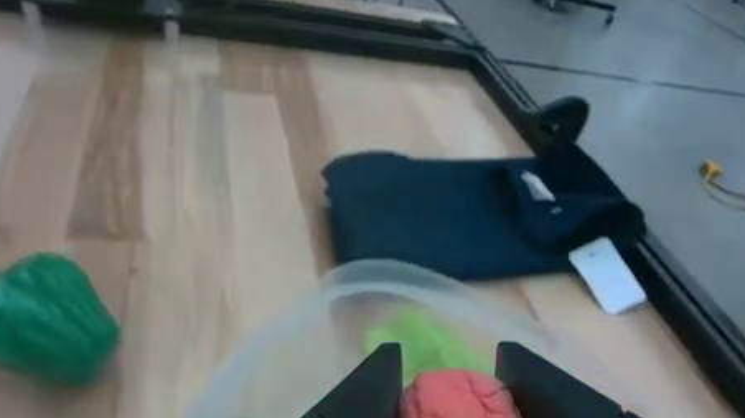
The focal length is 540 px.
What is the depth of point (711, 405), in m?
0.319
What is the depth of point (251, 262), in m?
0.306
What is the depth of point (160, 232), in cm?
30.5
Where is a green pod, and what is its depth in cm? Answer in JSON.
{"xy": [40, 326], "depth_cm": 20.3}
